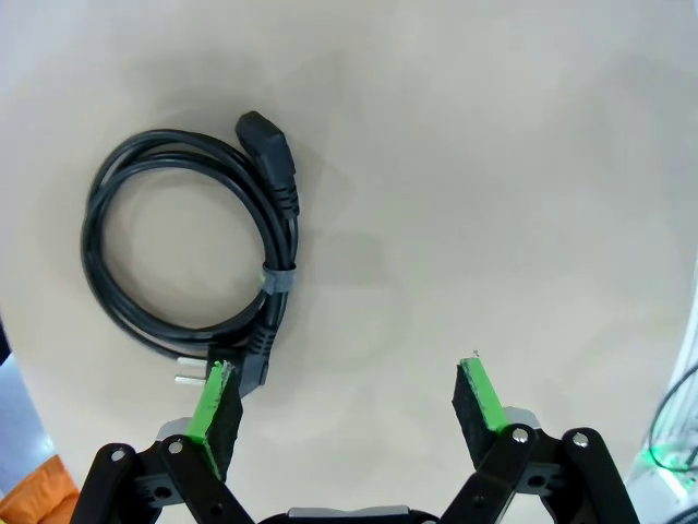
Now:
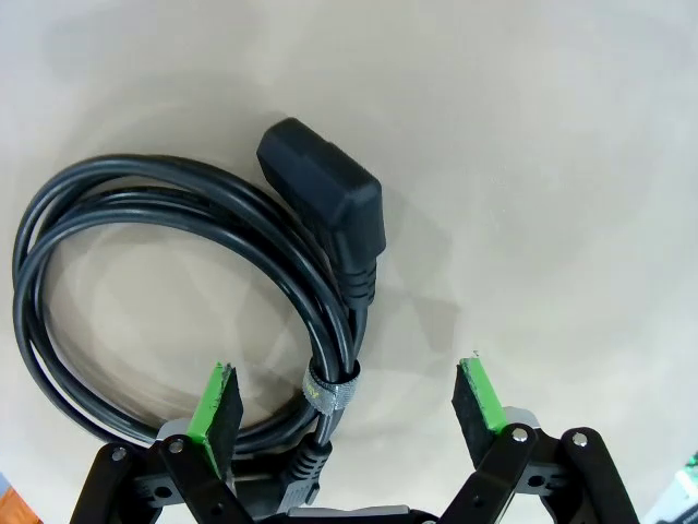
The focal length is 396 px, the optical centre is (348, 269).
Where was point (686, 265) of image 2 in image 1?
[568, 214]
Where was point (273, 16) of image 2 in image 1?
[249, 58]
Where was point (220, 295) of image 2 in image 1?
[214, 219]
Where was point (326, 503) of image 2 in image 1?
[282, 409]
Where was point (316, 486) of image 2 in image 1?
[266, 363]
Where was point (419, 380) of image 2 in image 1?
[341, 289]
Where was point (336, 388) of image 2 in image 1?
[276, 273]
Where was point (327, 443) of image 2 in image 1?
[273, 327]
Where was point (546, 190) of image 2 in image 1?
[417, 151]
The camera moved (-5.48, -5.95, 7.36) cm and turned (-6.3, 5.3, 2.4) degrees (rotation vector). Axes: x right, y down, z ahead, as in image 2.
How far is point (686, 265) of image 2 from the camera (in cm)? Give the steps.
In image 1: (568, 214)
Lens distortion: too large to triangulate
Estimated depth: about 14.2 cm
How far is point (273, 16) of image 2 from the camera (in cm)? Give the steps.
In image 1: (249, 58)
Lens distortion: too large to triangulate
Estimated depth: about 10.2 cm
